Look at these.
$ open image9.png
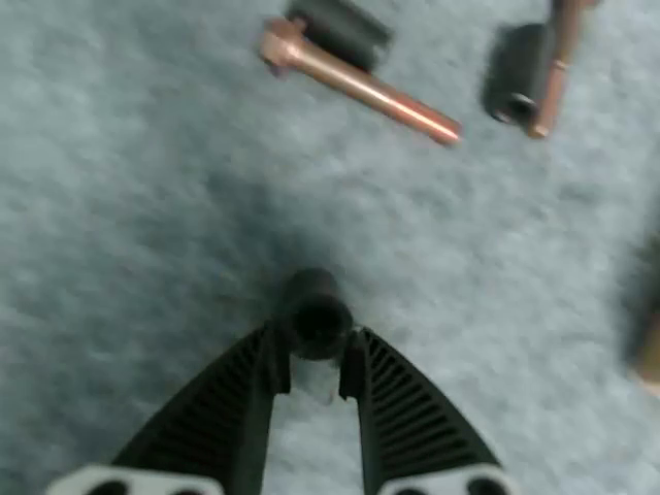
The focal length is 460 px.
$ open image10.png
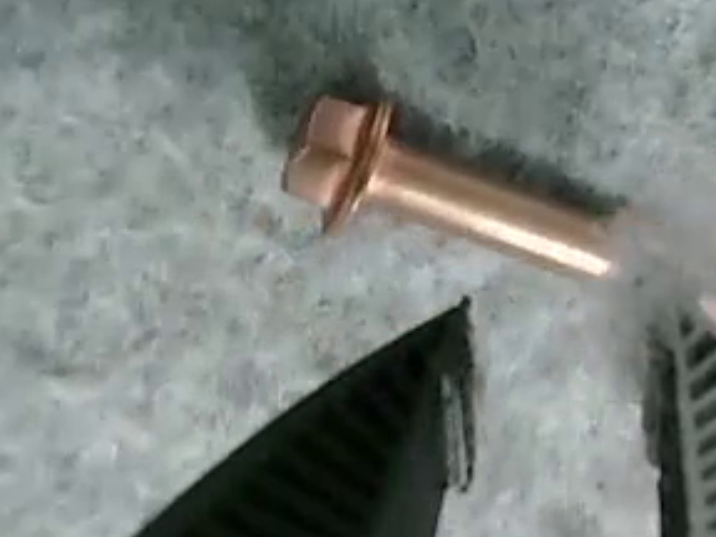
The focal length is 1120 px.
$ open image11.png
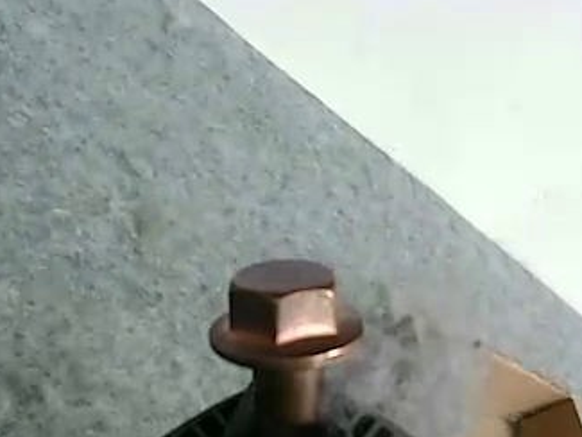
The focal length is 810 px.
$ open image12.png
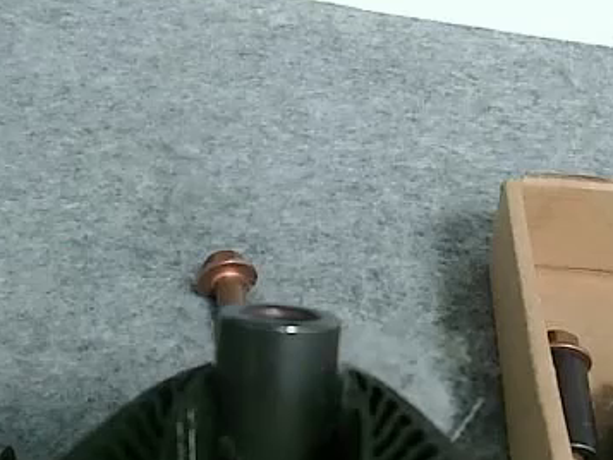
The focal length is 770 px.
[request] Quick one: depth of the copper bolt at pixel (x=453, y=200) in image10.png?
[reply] 15.5 cm
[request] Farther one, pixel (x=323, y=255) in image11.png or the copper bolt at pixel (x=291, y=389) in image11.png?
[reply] pixel (x=323, y=255) in image11.png
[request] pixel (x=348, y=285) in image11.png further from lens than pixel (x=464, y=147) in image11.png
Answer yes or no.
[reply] no
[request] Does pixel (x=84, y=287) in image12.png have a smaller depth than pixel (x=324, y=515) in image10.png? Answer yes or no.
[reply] no
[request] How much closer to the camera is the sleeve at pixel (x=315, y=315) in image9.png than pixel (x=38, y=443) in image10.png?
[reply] 5.5 cm
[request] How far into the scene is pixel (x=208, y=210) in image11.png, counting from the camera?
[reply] 38.0 cm
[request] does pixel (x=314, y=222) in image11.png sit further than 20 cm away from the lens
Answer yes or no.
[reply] yes
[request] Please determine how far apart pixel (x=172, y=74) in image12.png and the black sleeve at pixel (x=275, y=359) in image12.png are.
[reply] 28.1 cm
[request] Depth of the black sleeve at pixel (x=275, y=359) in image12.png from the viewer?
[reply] 11.6 cm
